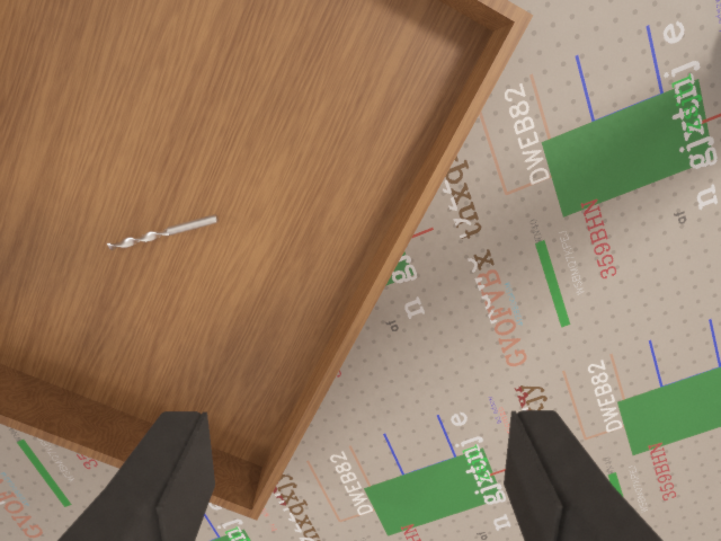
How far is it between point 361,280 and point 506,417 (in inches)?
5.39

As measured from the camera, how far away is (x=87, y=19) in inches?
10.46

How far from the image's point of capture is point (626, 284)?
31.8cm

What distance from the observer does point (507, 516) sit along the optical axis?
373 mm

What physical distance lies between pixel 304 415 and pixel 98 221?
0.16 m

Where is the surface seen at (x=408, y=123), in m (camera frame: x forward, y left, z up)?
(0.283, -0.026, 0.079)

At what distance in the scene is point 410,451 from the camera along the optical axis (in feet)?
1.16

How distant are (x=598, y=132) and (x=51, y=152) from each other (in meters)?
0.30

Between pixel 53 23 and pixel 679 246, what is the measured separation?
36.4 cm

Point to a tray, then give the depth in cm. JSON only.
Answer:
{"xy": [247, 145], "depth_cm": 28.6}

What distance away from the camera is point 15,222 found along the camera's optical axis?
0.30 metres

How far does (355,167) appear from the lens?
291 mm

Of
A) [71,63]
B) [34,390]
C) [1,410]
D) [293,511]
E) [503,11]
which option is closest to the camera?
[503,11]

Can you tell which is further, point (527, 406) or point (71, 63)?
point (527, 406)

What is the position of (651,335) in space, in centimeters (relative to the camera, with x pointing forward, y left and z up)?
(32.9, -18.2, -4.0)

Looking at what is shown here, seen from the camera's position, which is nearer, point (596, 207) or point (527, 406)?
point (596, 207)

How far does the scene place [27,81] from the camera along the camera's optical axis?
0.28 metres

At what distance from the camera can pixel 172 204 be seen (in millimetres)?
296
